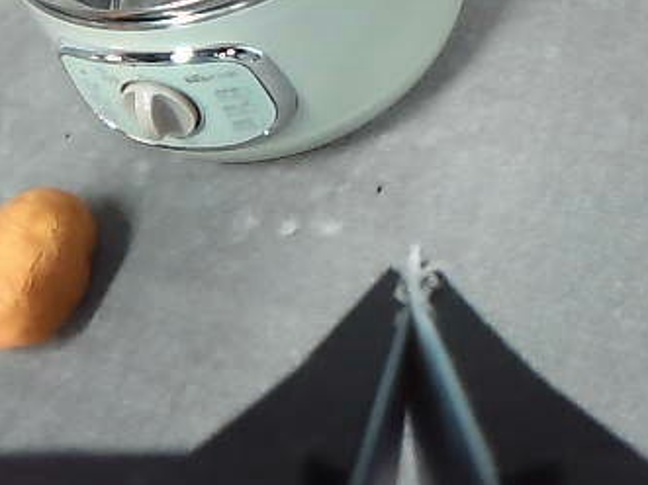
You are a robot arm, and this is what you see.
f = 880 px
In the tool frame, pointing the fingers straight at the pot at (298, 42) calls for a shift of 0.058 m to the left and 0.047 m down.
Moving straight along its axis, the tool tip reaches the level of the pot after 0.291 m.
